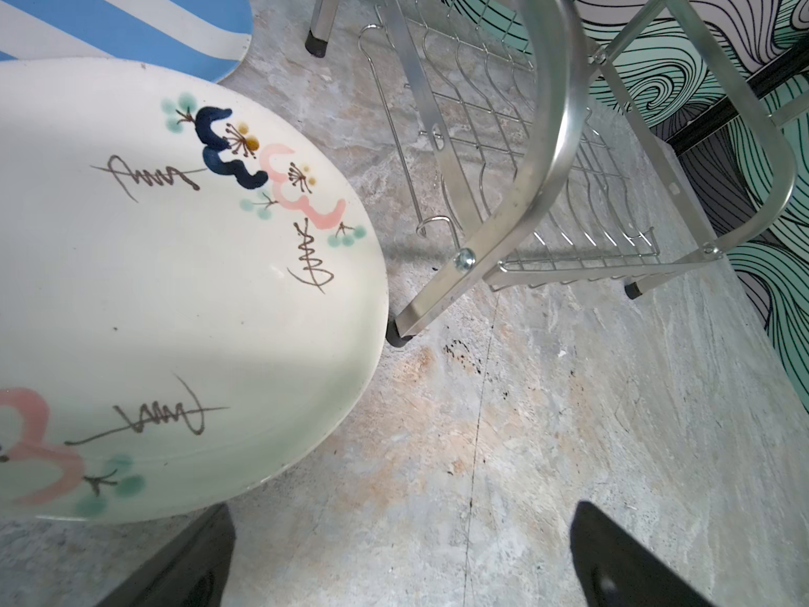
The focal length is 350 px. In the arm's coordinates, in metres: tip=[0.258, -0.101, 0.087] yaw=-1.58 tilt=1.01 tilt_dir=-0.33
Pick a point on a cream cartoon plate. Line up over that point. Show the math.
Cream cartoon plate: pixel (150, 289)
Spot straight below the gripper: (315, 515)
Offset right in the image ≈ -0.086 m
Offset up in the image ≈ 0.084 m
Image right, in the arm's axes = (cos(yaw), sin(yaw)) = (cos(-1.58), sin(-1.58)) = (-0.009, -1.000)
Image up, in the arm's axes = (-sin(yaw), cos(yaw)) = (1.000, -0.009)
Move = offset right × image right + offset up × image up = -0.086 × (-0.009, -1.000) + 0.084 × (1.000, -0.009) = (0.085, 0.085) m
Target = tip + move = (0.258, -0.101) + (0.085, 0.085) = (0.343, -0.016) m
Length of the move = √(0.085² + 0.085²) = 0.120 m
Already lined up (within 0.02 m)? 0.120 ≥ 0.02, so no
